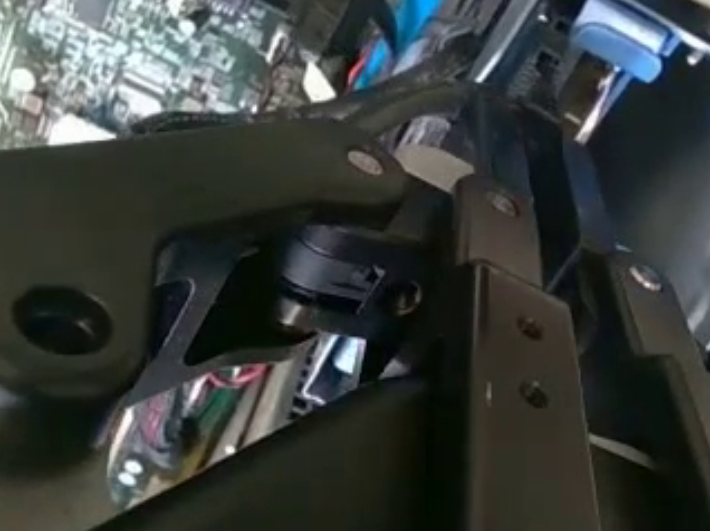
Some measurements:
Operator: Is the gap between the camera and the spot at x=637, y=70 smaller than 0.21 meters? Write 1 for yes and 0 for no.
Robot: 1
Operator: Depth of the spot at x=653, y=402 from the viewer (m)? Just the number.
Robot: 0.097
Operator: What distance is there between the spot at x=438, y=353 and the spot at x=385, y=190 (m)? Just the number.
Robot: 0.023
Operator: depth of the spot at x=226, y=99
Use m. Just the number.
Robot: 0.320
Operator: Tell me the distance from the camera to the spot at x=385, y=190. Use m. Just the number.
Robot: 0.108
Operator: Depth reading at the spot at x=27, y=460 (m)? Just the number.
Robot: 0.073
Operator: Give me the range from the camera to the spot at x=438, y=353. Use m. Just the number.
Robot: 0.095
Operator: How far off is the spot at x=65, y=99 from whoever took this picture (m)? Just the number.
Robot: 0.332
